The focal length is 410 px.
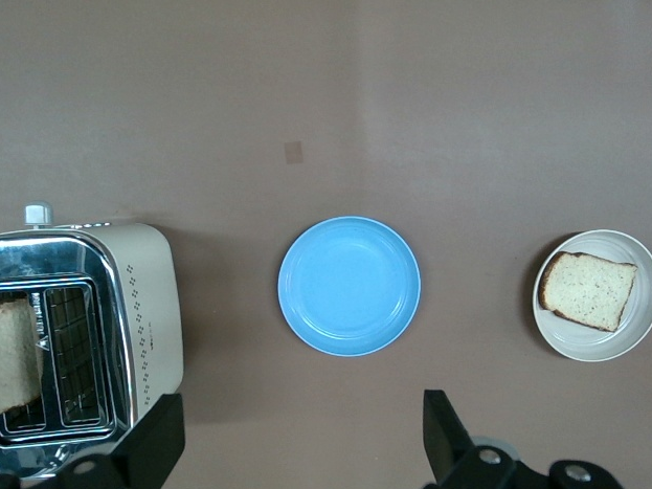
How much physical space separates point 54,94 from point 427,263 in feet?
1.833

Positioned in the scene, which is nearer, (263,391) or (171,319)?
(171,319)

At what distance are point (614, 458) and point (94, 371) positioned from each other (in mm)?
762

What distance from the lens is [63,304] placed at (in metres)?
0.408

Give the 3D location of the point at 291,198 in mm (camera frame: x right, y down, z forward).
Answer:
(-48, -64, 570)

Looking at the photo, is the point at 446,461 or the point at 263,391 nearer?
the point at 446,461

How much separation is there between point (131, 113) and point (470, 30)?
18.89 inches

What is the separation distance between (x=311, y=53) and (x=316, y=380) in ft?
1.520

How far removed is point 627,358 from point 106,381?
0.725m

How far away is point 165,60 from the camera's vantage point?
544 millimetres

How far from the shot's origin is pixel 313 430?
23.83 inches

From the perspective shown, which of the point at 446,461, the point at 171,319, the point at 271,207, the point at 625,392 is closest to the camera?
the point at 446,461

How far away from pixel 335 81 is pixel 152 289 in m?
0.361

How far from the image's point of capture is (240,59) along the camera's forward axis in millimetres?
549

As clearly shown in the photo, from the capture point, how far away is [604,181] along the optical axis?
591 millimetres

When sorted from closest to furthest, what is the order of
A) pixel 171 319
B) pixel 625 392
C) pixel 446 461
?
pixel 446 461 → pixel 171 319 → pixel 625 392

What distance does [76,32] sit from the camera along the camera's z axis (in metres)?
0.535

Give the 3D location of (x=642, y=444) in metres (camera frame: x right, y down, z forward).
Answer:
(0.506, 0.320, 0.635)

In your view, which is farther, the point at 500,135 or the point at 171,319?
the point at 500,135

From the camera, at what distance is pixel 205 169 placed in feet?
1.839

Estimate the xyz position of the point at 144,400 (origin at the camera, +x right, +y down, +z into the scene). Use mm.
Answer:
(-192, 166, 430)

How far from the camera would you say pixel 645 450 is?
63.6 centimetres

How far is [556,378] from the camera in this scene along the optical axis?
617 mm
